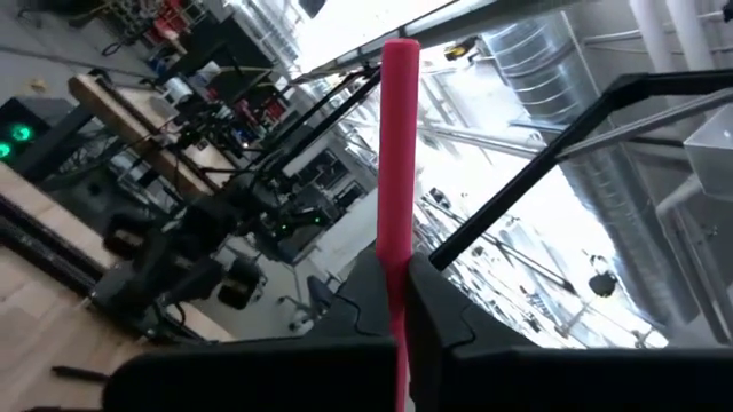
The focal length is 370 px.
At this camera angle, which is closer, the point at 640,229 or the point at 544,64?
the point at 544,64

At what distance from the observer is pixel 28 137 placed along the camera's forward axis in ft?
5.52

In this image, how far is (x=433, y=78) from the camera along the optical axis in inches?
173.57

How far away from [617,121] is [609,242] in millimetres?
1455

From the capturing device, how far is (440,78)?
432.2 cm

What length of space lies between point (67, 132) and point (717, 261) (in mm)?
3574

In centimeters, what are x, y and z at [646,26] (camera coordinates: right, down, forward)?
(145.9, -95.9, 192.7)

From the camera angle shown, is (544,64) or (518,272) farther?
(518,272)

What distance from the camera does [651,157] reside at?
2.72 m

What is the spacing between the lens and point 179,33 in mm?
4707

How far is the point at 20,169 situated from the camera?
1472mm

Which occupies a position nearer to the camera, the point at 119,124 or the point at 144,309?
the point at 144,309

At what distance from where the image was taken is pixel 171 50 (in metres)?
4.96

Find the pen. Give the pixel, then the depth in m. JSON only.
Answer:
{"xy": [397, 172], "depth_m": 0.094}

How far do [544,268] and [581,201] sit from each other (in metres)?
1.31

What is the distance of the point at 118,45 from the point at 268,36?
209.9cm

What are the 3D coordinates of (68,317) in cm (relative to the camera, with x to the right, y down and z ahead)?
(-45.0, 16.2, 54.9)

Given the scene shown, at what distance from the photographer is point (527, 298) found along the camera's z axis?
14.475 ft
